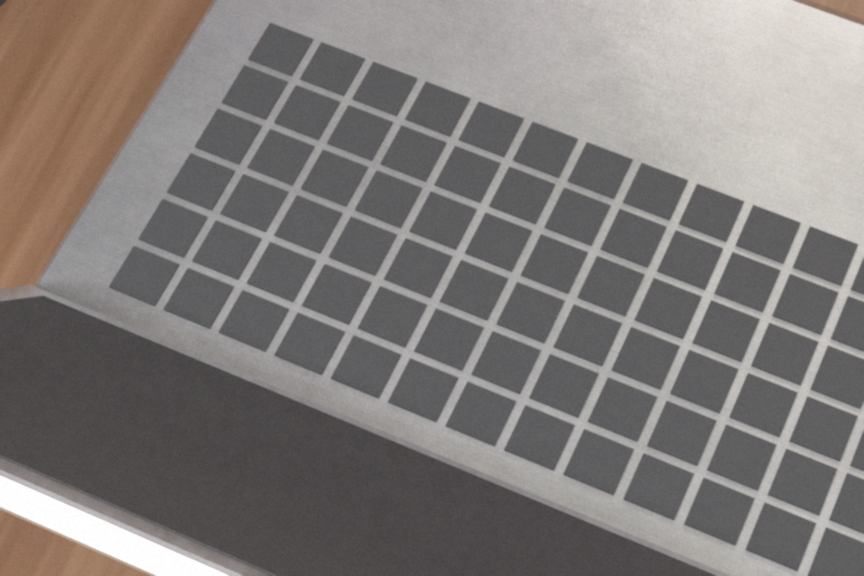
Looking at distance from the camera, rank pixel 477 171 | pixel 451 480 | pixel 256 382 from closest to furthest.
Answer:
pixel 451 480 < pixel 256 382 < pixel 477 171

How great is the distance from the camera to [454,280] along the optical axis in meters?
0.636

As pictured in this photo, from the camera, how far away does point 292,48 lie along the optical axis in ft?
2.226

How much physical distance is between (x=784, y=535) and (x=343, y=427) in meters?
0.132

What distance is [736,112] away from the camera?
0.669 metres

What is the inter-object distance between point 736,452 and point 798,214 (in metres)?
0.087

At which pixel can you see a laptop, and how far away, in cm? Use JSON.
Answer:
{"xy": [463, 299], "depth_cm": 63.2}

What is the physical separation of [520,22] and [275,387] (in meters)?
0.157

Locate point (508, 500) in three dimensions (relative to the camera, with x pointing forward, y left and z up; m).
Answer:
(0.579, -0.022, -0.060)

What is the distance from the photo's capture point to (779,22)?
68.7cm

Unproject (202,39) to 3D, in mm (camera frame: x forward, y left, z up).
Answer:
(681, 76, 83)

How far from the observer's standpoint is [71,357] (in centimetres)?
55.7

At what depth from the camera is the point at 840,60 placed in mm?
679

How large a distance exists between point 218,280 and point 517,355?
96 mm

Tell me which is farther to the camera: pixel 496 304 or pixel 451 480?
pixel 496 304

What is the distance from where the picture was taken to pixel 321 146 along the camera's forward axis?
26.02 inches

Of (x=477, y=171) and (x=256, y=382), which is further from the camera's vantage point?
(x=477, y=171)

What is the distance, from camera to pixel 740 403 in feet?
2.020
